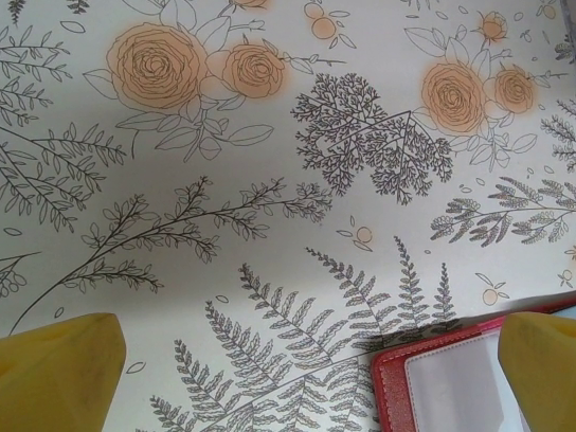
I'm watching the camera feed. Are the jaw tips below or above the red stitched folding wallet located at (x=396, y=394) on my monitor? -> above
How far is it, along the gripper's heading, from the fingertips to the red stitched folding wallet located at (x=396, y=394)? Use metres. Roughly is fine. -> 0.05
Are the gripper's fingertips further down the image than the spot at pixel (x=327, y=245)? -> yes
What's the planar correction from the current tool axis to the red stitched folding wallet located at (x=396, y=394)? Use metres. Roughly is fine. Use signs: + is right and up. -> [0.03, -0.09]
